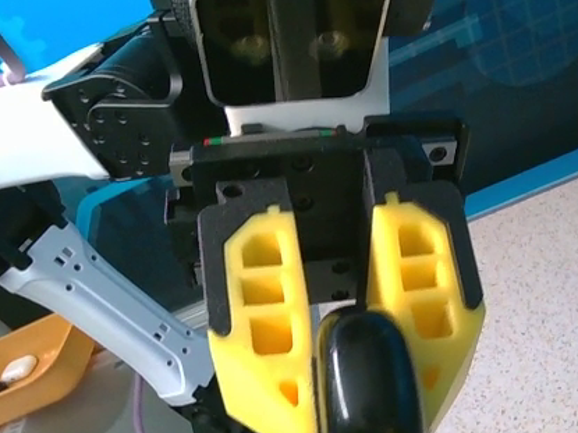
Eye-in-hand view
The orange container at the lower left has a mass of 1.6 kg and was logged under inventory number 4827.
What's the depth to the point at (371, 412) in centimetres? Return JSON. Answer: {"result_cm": 10.5}
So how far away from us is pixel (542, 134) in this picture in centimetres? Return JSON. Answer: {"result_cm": 77.2}
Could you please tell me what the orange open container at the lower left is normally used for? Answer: Holding or storing items
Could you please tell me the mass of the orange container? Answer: 1.6 kg
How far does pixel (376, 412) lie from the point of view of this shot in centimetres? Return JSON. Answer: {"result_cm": 10.4}
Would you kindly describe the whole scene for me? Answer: Two yellow gripper fingers with black backings extend toward the bottom of the view, with a glossy black rounded object between them. Black and light grey robot parts are visible on the left, along with part of an orange container with a whitish item in it. A pale speckled surface lies to the right, with blue and dark areas behind.
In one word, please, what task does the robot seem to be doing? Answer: Grasping
